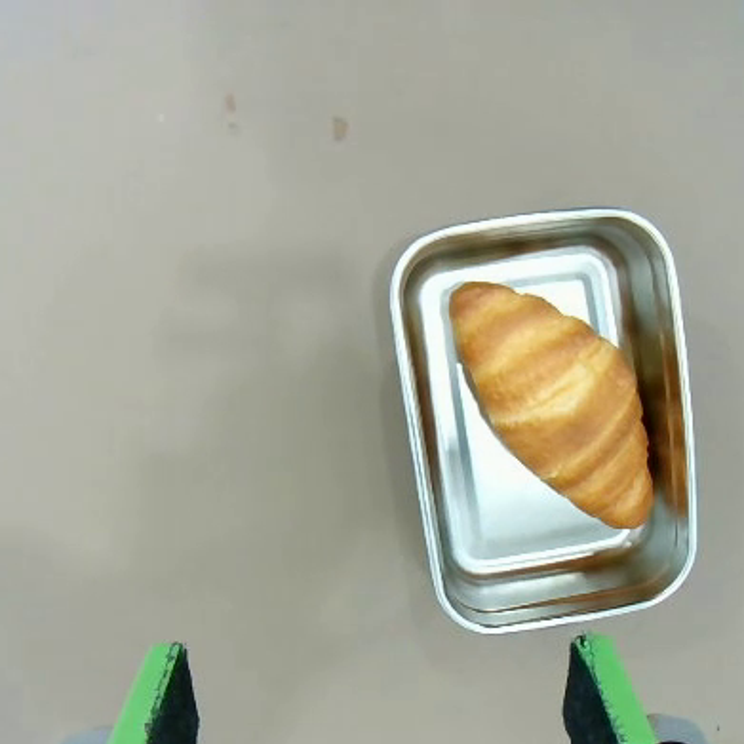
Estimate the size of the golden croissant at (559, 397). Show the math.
True size ≈ 12.4 cm
Endpoints: (449, 305), (648, 471)
Size in the image = √((648 − 449)² + (471 − 305)²) = 259 px
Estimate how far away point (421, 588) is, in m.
0.369
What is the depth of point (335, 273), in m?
0.335
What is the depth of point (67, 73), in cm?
31.6
